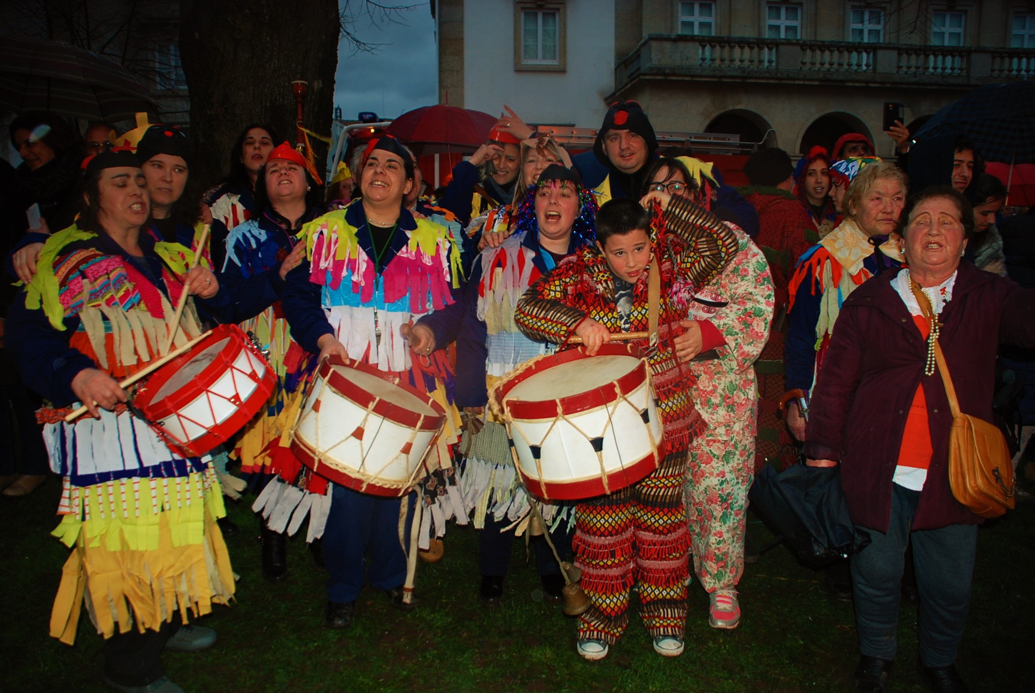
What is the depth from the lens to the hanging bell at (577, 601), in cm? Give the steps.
Edge pixels: (576, 582), (576, 616)
True size parallel to the image plane ≈ 14.5 cm
Size in pixels = 616 - 582 = 34 px
Focal length ≈ 680 px
Depth = focal length · true size / size in pixels = 680 · 14.5 / 34 = 290.0 cm
